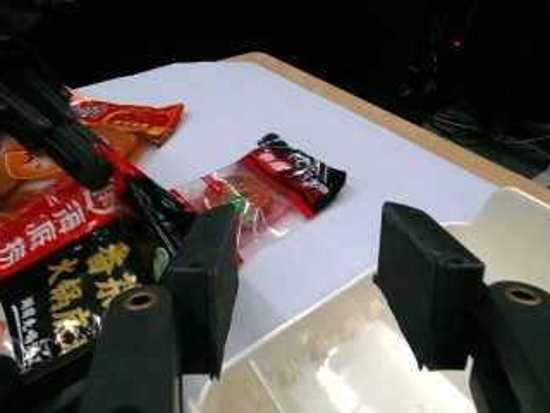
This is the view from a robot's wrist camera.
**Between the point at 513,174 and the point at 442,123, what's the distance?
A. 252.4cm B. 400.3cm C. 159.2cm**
C

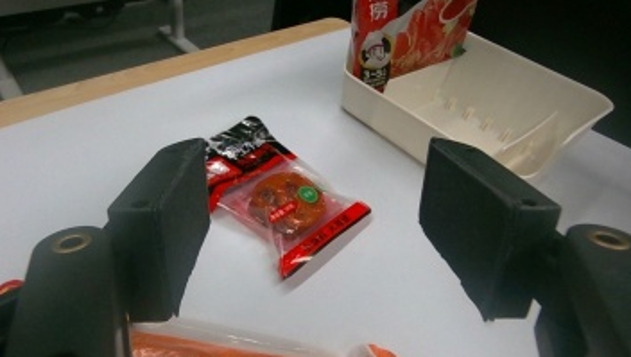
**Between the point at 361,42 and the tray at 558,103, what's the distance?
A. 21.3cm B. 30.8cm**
A

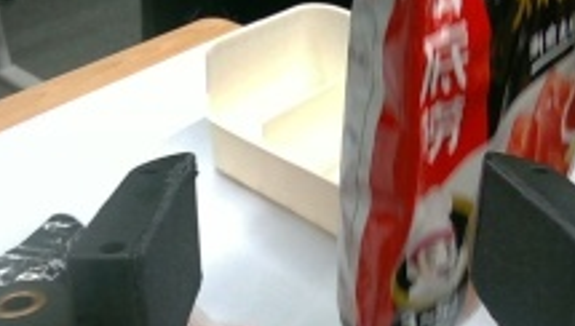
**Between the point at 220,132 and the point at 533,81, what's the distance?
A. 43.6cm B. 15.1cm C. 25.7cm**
C

